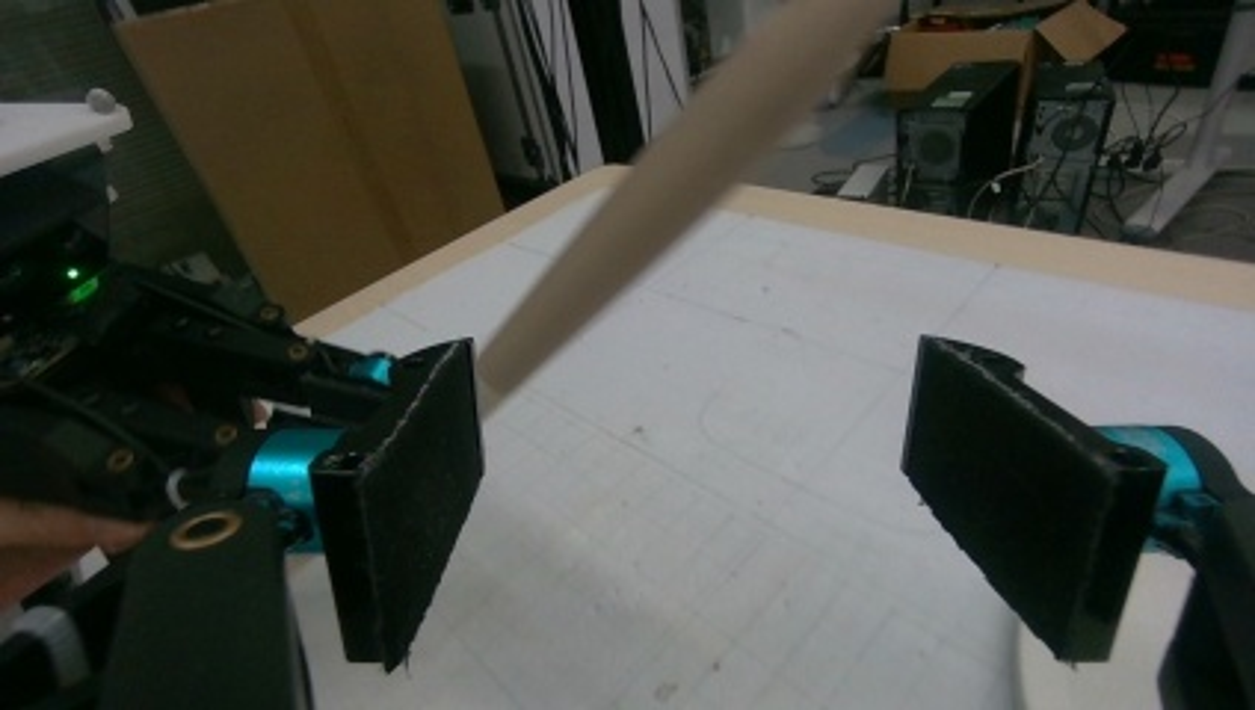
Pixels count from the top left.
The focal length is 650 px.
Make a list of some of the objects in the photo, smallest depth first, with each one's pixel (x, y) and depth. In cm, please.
1. black computer tower: [1067, 119], 147.9 cm
2. black computer tower: [957, 137], 152.3 cm
3. open cardboard box: [916, 57], 247.0 cm

